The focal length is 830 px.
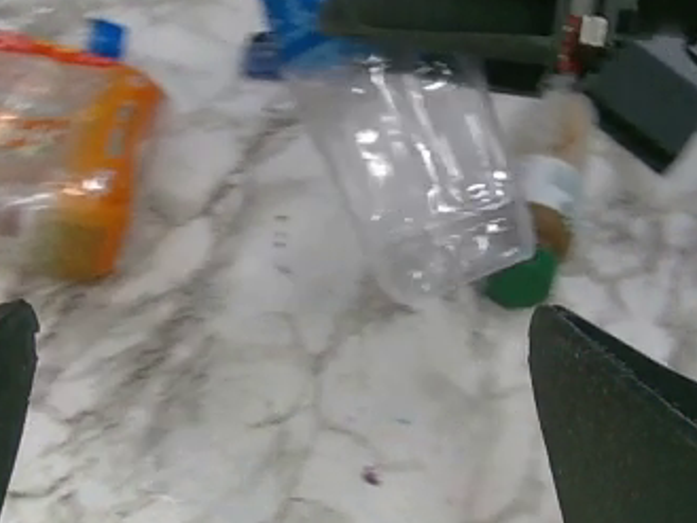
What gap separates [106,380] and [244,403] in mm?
66

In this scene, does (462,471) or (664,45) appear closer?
(462,471)

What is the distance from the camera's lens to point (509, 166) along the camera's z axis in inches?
11.15

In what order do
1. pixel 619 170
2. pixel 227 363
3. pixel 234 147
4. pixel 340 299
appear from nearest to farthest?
1. pixel 227 363
2. pixel 340 299
3. pixel 234 147
4. pixel 619 170

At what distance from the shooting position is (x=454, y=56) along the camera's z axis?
0.934ft

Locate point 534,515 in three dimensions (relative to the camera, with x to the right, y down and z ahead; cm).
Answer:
(9.4, 12.8, 42.8)

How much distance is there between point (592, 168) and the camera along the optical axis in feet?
1.999

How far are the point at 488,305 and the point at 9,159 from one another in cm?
27.8

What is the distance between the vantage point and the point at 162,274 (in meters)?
0.429

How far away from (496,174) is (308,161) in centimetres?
24.4

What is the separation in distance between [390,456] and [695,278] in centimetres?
28.6

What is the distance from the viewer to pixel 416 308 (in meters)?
0.477

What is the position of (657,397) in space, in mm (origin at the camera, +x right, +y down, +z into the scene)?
(37, 16, 101)

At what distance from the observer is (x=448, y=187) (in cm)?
28.4

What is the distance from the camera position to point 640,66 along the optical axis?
26.32 inches

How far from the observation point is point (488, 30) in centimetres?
27.0

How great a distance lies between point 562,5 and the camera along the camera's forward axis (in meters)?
0.254

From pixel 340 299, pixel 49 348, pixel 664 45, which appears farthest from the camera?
pixel 664 45

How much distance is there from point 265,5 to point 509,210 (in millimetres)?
113

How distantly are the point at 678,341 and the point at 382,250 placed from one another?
31.8 centimetres

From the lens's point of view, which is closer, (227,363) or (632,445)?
(632,445)

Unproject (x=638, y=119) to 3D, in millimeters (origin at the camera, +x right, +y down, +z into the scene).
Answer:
(218, -107, 625)

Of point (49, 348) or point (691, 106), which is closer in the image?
point (49, 348)
